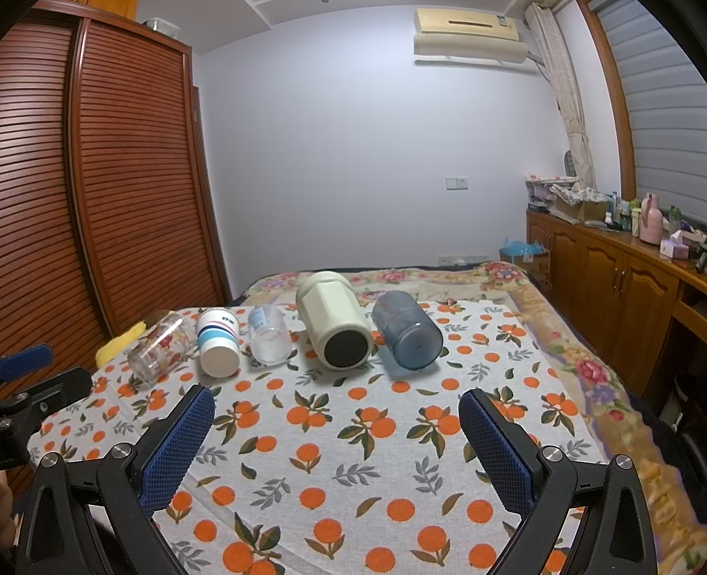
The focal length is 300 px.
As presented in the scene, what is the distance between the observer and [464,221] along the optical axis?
2169 mm

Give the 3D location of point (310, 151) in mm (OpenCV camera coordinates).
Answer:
(-319, -1040, 2089)

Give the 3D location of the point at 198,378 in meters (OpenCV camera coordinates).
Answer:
(-0.208, 0.122, 0.348)

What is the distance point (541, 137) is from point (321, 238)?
203.6 cm

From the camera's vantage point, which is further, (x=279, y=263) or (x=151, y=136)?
(x=279, y=263)

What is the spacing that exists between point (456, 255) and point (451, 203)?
421 mm

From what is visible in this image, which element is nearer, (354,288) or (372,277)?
(354,288)

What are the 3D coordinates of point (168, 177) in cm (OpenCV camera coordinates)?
(-78.3, -48.7, 103.4)

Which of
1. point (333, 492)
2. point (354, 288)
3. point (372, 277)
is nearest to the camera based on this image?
point (333, 492)

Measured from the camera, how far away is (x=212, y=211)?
2.284 m

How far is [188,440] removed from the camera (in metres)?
0.078

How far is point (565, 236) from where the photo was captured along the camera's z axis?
1507 mm

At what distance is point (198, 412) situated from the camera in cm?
8.8

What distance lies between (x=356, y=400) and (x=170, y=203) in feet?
3.904

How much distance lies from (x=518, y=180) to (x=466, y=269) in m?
1.153

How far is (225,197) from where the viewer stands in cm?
226.8

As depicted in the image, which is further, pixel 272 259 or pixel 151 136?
pixel 272 259

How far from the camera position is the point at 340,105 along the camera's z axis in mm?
1935

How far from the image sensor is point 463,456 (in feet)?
0.704

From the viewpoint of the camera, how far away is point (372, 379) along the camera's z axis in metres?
0.336

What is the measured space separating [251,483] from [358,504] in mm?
93

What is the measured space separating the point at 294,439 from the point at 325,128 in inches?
87.57

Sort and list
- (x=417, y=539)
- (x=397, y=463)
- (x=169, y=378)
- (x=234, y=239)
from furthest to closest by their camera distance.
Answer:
(x=234, y=239), (x=169, y=378), (x=397, y=463), (x=417, y=539)
